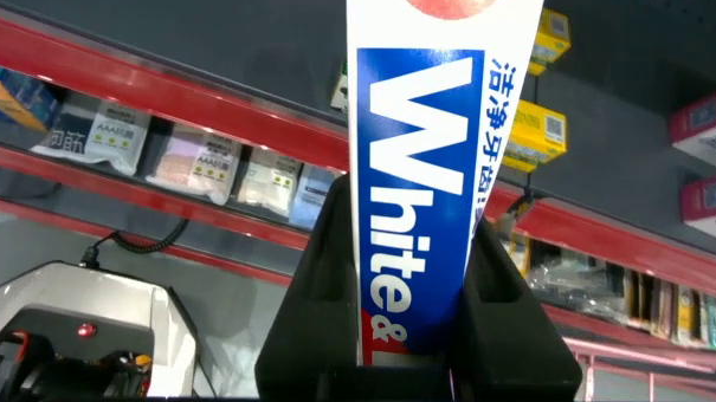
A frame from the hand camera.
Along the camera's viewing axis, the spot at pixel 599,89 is 41 cm out.
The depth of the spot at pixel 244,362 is 107 cm.
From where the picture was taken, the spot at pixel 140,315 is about 86 cm away.
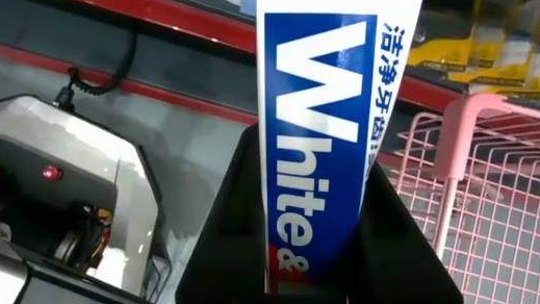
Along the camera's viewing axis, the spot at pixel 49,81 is 83 cm out.
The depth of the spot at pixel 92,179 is 71 cm.
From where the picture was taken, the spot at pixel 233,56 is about 89 cm away.
